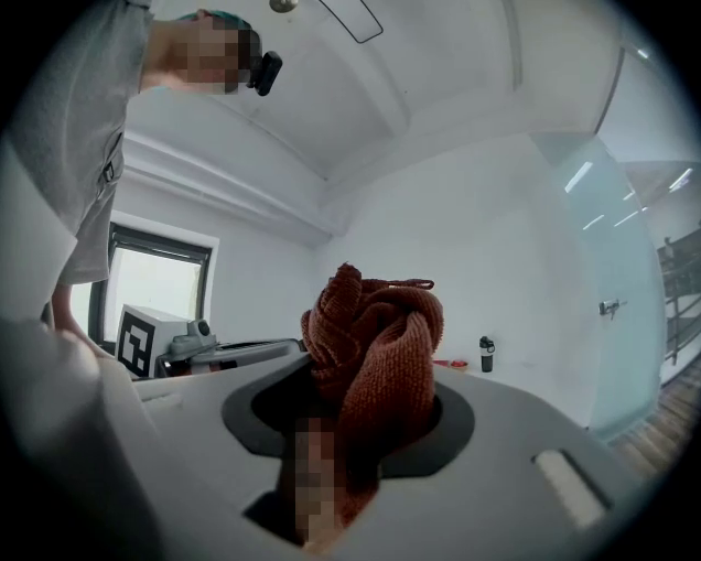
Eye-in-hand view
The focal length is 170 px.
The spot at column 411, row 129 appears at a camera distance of 150cm.
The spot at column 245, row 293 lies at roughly 124cm from the camera.
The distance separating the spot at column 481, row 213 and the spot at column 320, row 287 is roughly 165cm.
